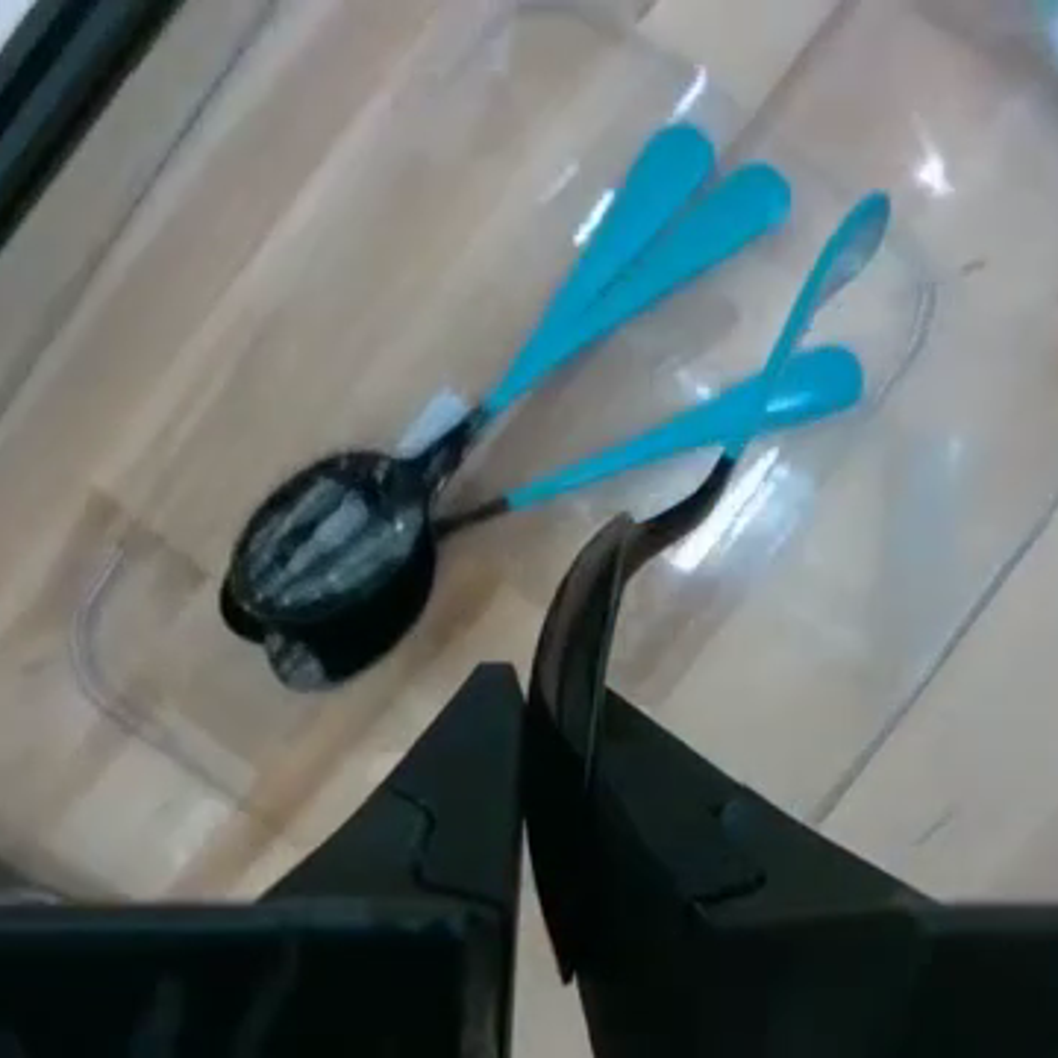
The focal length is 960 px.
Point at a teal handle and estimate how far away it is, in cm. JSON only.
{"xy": [812, 392], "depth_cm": 24.5}
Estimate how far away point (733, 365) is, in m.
0.250
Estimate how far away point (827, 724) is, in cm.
25.7
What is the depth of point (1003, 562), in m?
0.253
